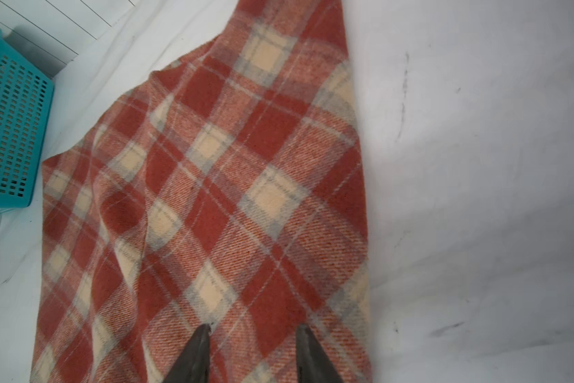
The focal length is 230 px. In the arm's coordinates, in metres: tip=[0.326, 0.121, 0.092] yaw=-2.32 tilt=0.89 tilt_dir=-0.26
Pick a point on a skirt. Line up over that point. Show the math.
Skirt: pixel (216, 214)
Spot straight below the gripper: (301, 317)
Offset right in the image ≈ -0.071 m
Offset up in the image ≈ 0.070 m
Image right, in the arm's axes = (cos(yaw), sin(yaw)) = (cos(-2.32), sin(-2.32)) = (-0.681, -0.732)
Image up, in the arm's axes = (-sin(yaw), cos(yaw)) = (0.732, -0.681)
Move = offset right · image right + offset up · image up = -0.071 · (-0.681, -0.732) + 0.070 · (0.732, -0.681) = (0.100, 0.004) m
Target = tip + move = (0.326, 0.121) + (0.100, 0.004) = (0.426, 0.125) m
Length of the move = √(0.100² + 0.004²) = 0.100 m
Lined up already (within 0.02 m)? 0.100 ≥ 0.02, so no
